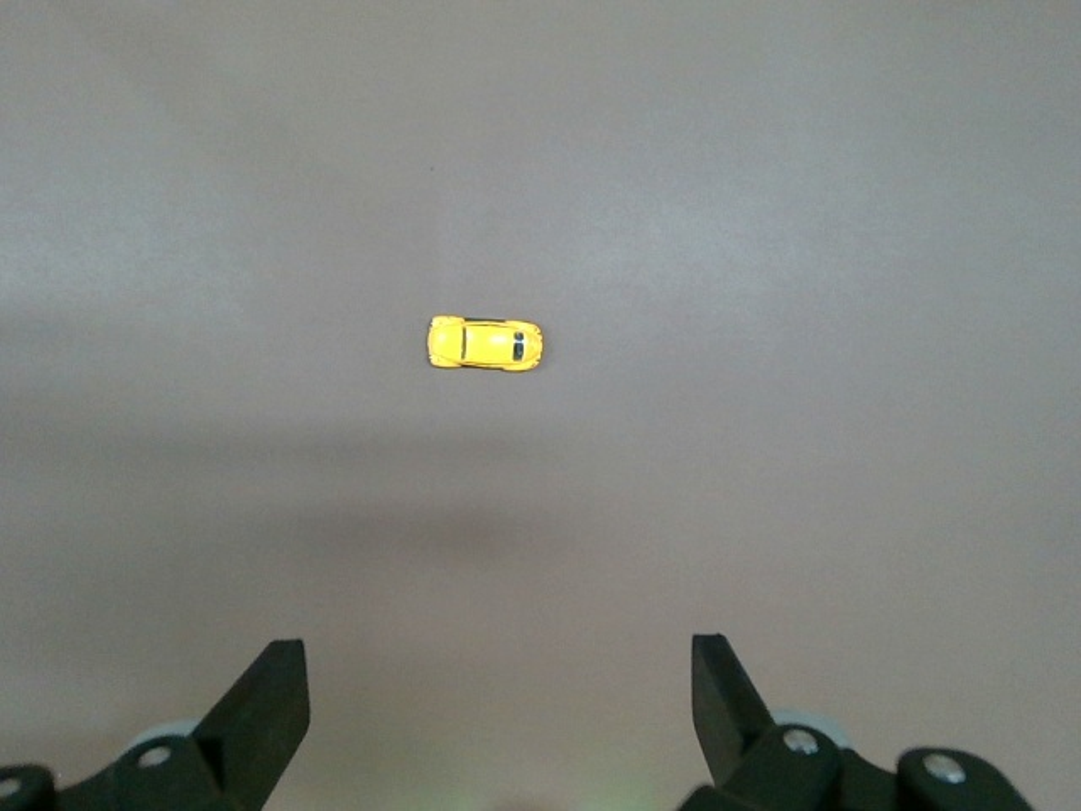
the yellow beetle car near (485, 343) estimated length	4 inches.
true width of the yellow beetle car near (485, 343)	2 inches.
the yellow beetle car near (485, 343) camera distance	23 inches.
